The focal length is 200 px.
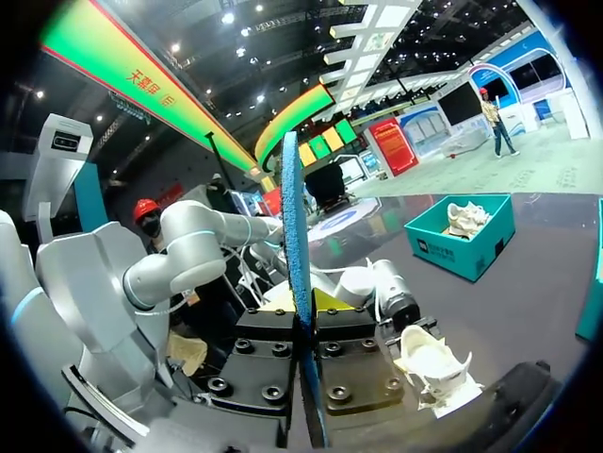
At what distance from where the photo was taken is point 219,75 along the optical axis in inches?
180.55

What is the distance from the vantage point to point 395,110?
8273mm

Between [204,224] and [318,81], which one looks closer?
[204,224]

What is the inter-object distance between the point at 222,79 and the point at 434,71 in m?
9.798

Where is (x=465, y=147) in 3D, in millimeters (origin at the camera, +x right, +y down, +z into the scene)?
(5221, -2257, 4655)

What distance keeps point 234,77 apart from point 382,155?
19.853 feet

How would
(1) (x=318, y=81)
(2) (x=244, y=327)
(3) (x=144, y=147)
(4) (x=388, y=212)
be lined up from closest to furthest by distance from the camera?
1. (2) (x=244, y=327)
2. (4) (x=388, y=212)
3. (3) (x=144, y=147)
4. (1) (x=318, y=81)

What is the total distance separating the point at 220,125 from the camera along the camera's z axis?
5981 mm

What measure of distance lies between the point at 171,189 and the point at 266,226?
736.5cm

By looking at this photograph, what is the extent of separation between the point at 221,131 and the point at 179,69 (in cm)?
294.2

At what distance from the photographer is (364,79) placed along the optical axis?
672.1 centimetres

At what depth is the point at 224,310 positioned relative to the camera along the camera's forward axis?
1.808 m

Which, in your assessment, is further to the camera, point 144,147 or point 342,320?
point 144,147

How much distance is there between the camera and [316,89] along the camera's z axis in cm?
669.3

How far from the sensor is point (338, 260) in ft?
10.959

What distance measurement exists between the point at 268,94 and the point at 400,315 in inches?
309.23

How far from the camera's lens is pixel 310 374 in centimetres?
8.7

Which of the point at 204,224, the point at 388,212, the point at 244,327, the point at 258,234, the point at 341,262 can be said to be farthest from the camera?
the point at 388,212

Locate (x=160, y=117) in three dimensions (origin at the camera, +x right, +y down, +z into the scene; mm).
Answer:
(-4416, -3031, 4330)

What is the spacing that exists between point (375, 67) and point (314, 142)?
4259 mm

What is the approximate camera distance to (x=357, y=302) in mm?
507

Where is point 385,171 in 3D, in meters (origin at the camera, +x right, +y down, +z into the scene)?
(3.136, -1.790, 7.240)

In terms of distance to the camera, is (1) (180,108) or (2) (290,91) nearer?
(1) (180,108)
